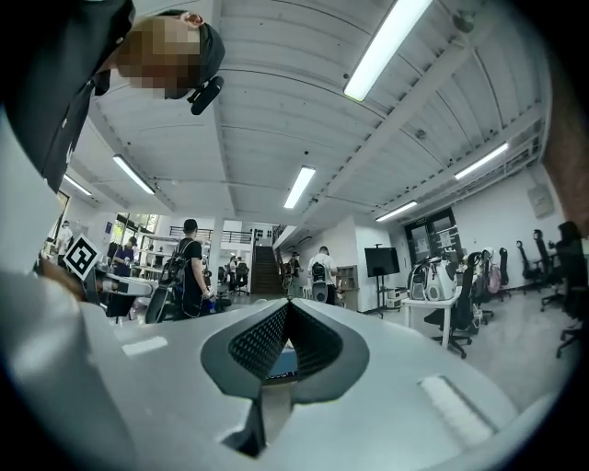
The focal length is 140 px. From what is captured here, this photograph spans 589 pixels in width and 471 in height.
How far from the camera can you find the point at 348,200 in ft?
10.580

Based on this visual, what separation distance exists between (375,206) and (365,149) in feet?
7.294

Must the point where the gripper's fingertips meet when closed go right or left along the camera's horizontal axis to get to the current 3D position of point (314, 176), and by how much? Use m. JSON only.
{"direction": "right", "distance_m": 0.409}

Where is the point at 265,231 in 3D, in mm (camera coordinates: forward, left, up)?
(4661, 912, 47)

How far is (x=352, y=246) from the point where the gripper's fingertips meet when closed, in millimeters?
3823

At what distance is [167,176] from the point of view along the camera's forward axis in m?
2.119

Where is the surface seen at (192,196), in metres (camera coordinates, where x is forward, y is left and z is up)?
(2.945, 2.447, 0.895)

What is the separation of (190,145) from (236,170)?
85.2 centimetres

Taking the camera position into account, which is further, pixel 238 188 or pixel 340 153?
pixel 238 188

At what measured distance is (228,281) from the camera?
378.3cm

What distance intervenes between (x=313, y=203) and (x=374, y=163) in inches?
65.42

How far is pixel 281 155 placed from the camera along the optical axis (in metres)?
1.980

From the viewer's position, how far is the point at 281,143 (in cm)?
174.9

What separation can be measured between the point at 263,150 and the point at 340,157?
119.9cm

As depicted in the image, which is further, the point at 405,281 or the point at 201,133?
the point at 405,281

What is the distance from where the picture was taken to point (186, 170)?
2.082 meters

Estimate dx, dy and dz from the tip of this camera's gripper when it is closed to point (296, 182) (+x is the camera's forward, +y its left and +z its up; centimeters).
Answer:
(189.5, -7.2, 80.0)

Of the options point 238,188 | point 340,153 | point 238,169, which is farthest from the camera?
point 238,188

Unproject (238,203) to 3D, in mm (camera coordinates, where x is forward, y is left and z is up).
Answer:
(3414, 1378, 747)

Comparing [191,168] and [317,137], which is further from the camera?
[191,168]

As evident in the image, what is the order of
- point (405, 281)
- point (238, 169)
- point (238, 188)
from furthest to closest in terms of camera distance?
point (405, 281) → point (238, 188) → point (238, 169)

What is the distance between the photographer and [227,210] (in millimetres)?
3734

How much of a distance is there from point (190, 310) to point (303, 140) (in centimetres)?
247.9

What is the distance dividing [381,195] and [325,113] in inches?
96.83

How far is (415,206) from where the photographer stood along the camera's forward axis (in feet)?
9.984

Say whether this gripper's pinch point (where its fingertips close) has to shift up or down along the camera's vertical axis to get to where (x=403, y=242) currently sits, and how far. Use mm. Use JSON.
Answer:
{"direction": "down", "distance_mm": 269}

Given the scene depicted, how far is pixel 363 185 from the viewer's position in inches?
103.80
